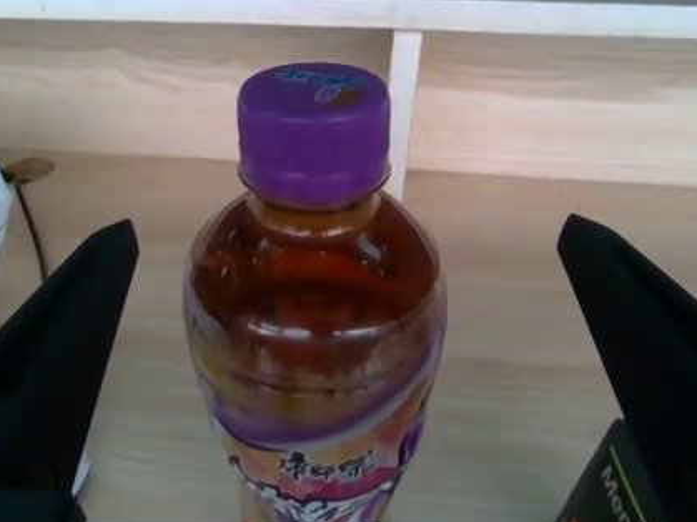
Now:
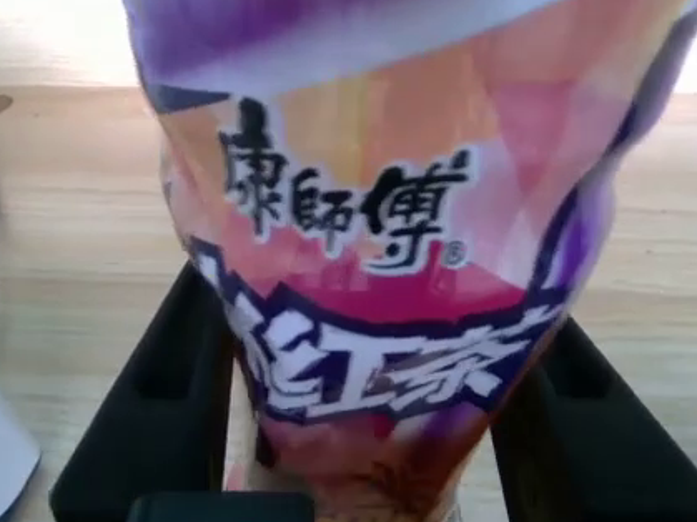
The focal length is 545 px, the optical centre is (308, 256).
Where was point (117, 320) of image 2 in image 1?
[140, 369]
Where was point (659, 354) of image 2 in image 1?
[519, 415]
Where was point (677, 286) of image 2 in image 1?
[547, 362]
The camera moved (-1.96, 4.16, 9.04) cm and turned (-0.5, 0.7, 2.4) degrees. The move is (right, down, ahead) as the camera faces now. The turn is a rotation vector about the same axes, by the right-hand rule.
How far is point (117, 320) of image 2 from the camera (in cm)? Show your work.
Same point in image 1: (140, 369)
Lens distortion: small
Without the rotation = (140, 369) rotated by (0.5, -0.7, -2.4) degrees = (138, 372)
Shift in y = 372 - 320 = 52 px
Pixels from centre = 372 - 256 = 116 px
Depth = (focal length × move down - pixels from centre × move ahead) / shift = (545 × 4.16 - 116 × 9.04) / 52 = (2267.2 - 1048.64) / 52 = 1218.56 / 52 = 23.4 cm
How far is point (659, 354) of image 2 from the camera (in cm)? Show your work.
Same point in image 1: (519, 415)
Lens distortion: small
Without the rotation = (519, 415) rotated by (0.5, -0.7, -2.4) degrees = (517, 400)
Shift in x = 517 - 659 = -142 px
Pixels from centre = 517 - 308 = 209 px
Depth = (focal length × move right - pixels from centre × move ahead) / shift = (545 × (-1.96) - 209 × 9.04) / (-142) = (-1068.2 - 1889.36) / (-142) = -2957.56 / (-142) = 20.8 cm
